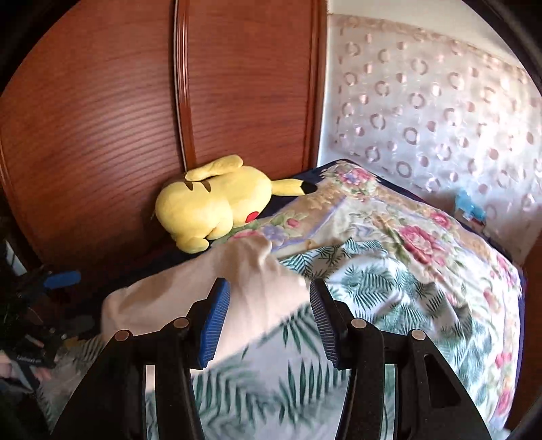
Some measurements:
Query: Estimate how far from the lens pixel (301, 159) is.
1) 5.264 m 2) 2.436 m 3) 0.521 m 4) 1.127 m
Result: 4
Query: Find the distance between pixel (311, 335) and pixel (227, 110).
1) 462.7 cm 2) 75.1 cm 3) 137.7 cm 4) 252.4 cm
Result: 2
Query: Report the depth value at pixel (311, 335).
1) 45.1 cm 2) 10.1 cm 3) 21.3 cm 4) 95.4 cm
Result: 3
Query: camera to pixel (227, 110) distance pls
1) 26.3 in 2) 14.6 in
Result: 1
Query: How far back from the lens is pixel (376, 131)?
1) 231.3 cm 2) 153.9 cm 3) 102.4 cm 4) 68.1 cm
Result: 2
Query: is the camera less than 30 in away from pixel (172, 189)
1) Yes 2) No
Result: 1
